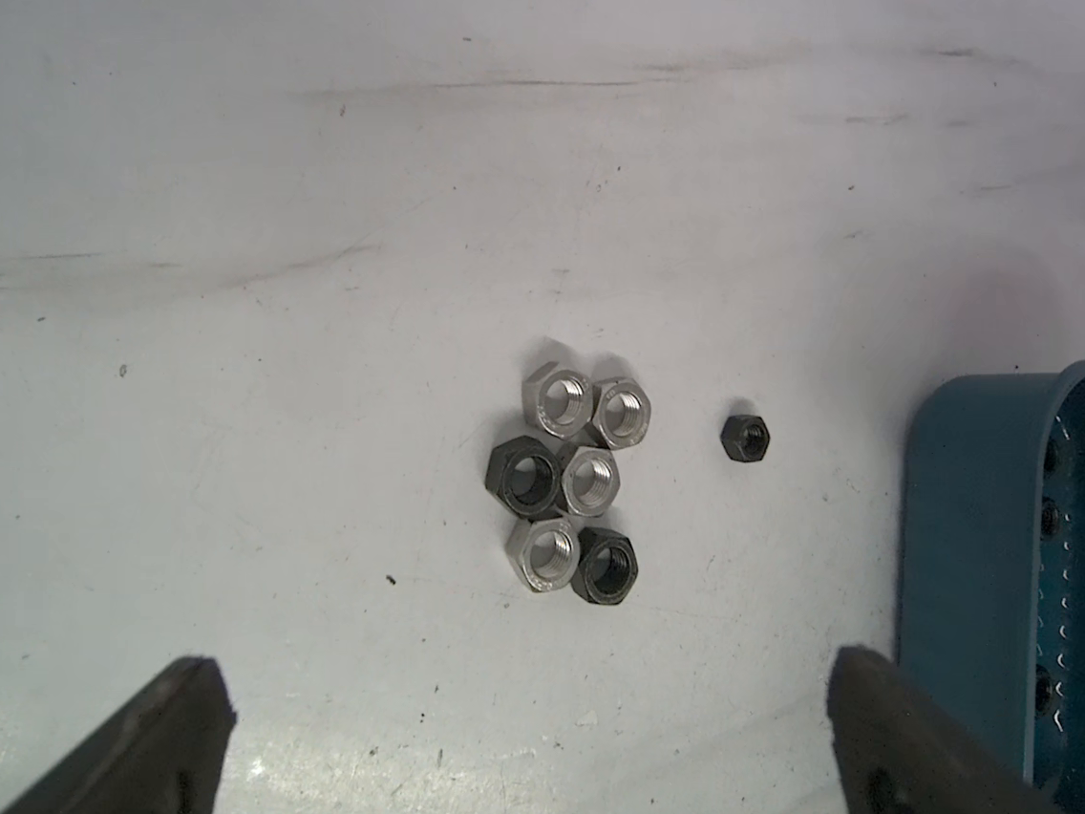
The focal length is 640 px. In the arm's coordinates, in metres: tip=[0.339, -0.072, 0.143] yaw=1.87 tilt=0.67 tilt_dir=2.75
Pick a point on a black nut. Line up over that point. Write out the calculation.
Black nut: pixel (523, 468)
Spot straight below the gripper: (329, 493)
Gap right in the picture ≈ 0.069 m
Gap up in the picture ≈ 0.002 m
Picture right, in the arm's axes = (cos(yaw), sin(yaw)) = (cos(1.87), sin(1.87)) = (-0.295, 0.956)
Picture up, in the arm's axes = (-sin(yaw), cos(yaw)) = (-0.956, -0.295)
Move = gap right × picture right + gap up × picture up = 0.069 × (-0.295, 0.956) + 0.002 × (-0.956, -0.295) = (-0.022, 0.065) m
New position = tip + move = (0.339, -0.072) + (-0.022, 0.065) = (0.317, -0.007) m
Distance to move = √((-0.022)² + 0.065²) = 0.069 m
Lined up to begin with (within 0.02 m)? 0.069 ≥ 0.02, so no
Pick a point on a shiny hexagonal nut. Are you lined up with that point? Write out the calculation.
Shiny hexagonal nut: pixel (556, 393)
Spot straight below the gripper: (329, 493)
Gap right in the picture ≈ 0.083 m
Gap up in the picture ≈ 0.027 m
Picture right, in the arm's axes = (cos(yaw), sin(yaw)) = (cos(1.87), sin(1.87)) = (-0.295, 0.956)
Picture up, in the arm's axes = (-sin(yaw), cos(yaw)) = (-0.956, -0.295)
Move = gap right × picture right + gap up × picture up = 0.083 × (-0.295, 0.956) + 0.027 × (-0.956, -0.295) = (-0.050, 0.071) m
New position = tip + move = (0.339, -0.072) + (-0.050, 0.071) = (0.289, -0.001) m
Distance to move = √((-0.050)² + 0.071²) = 0.087 m
Lined up (within 0.02 m)? 0.087 ≥ 0.02, so no
